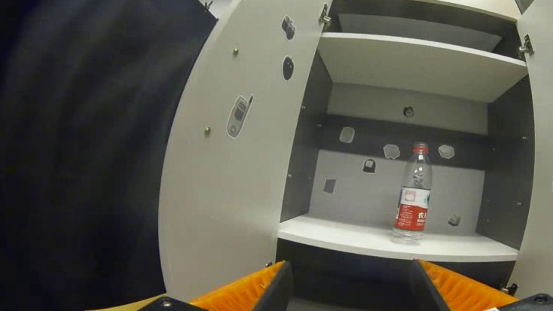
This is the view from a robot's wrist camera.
farther from camera: the spot at pixel [517, 174] than the spot at pixel [146, 141]? Reply YES or NO.
NO.
What's the distance to the spot at pixel [494, 92] from the camera position (cm)?
I'd estimate 41.0 cm.
Find the distance between the spot at pixel [392, 19] and the camera. Answer in cm.
Approximately 49.3 cm.
Which object, the spot at pixel [438, 211] or the spot at pixel [496, 7], has more distance to the camera?
The spot at pixel [438, 211] is further away.
Measure how far the spot at pixel [517, 174] and the spot at pixel [496, 7] are from each other. Answer in cm.
It comes to 47.0 cm.
What depth does the camera see the spot at pixel [544, 243] at (cm)?
I'd say 16.8 cm.
how far is the spot at pixel [494, 92] from the spot at pixel [544, 243] in real life
Answer in cm.
Roughly 46.2 cm in a straight line.
